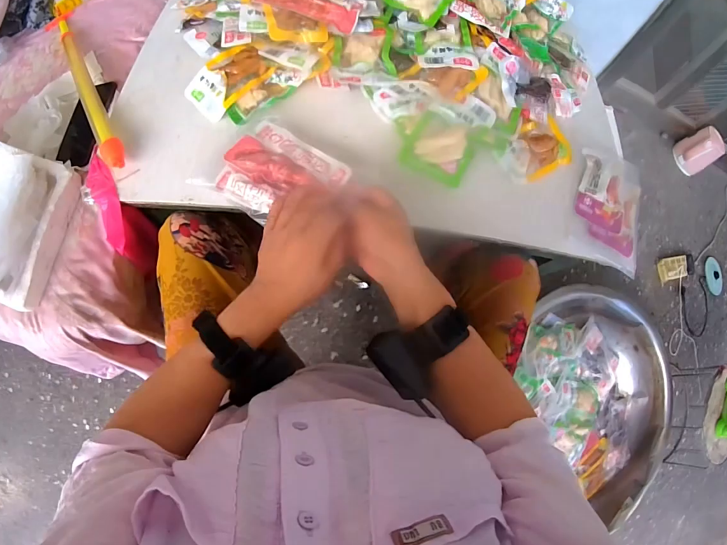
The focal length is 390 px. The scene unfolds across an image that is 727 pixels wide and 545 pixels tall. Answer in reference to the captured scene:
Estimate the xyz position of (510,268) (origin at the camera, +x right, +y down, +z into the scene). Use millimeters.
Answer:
(198, -7, 499)

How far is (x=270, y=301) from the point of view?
34.0cm

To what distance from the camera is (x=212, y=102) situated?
442 mm

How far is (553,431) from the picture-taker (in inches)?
31.81

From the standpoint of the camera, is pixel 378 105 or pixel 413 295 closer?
pixel 413 295

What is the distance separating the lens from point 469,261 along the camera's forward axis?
562 millimetres

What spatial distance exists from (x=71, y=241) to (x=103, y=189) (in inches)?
4.06

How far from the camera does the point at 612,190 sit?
0.499 metres

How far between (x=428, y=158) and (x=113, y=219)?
399 millimetres

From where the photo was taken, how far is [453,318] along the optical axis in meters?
0.351

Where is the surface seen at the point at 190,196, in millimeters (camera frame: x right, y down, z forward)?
(-206, -95, 432)

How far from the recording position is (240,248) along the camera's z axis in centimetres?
50.9

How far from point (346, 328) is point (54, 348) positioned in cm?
62.4

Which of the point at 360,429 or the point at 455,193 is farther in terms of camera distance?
the point at 455,193

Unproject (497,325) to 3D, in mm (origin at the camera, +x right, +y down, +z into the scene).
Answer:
(170, 64, 470)

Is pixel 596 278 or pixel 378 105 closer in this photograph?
pixel 378 105

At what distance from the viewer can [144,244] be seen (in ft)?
1.778

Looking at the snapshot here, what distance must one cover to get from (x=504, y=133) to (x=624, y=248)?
0.239m

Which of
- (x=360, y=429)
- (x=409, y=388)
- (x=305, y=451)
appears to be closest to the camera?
(x=305, y=451)

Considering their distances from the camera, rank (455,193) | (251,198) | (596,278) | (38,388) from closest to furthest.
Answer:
1. (251,198)
2. (455,193)
3. (38,388)
4. (596,278)

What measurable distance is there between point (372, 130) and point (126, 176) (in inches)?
12.68

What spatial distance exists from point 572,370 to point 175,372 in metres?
0.918

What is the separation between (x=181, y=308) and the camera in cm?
42.4
